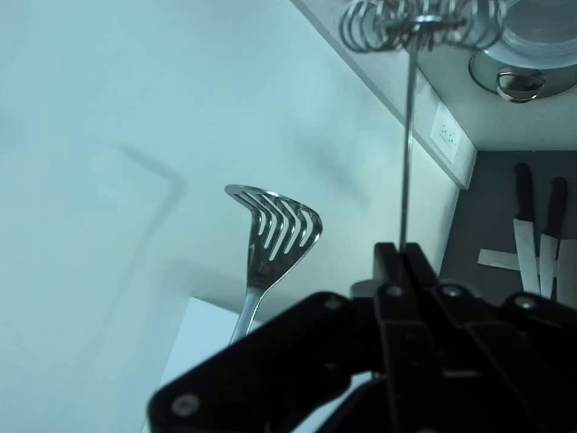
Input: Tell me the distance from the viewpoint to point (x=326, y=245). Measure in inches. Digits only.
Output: 26.3
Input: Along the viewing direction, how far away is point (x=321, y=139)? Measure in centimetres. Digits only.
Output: 64.0
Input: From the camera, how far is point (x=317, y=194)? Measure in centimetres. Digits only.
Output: 64.4
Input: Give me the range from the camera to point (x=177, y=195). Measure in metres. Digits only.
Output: 0.482
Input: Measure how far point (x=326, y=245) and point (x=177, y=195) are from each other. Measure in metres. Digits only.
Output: 0.265
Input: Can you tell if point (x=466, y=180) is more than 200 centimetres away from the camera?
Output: no
